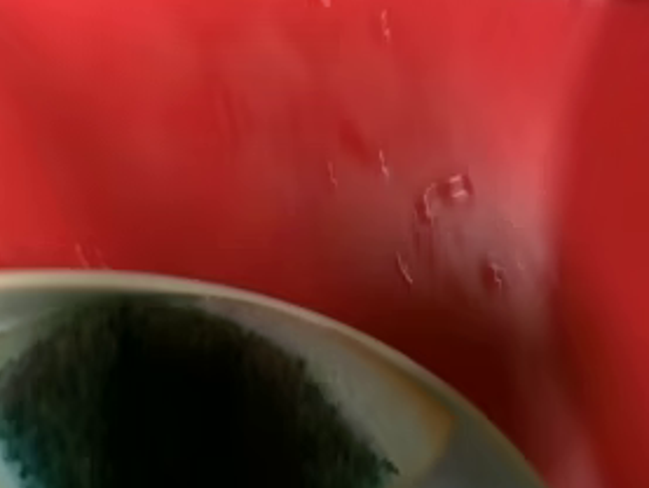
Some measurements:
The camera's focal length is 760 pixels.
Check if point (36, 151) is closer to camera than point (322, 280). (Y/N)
Y.
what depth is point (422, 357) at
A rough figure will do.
5 inches.
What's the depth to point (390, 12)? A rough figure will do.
5 inches.
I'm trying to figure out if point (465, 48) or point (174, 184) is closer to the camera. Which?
Point (174, 184).
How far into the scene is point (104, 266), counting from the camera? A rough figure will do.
4 inches.
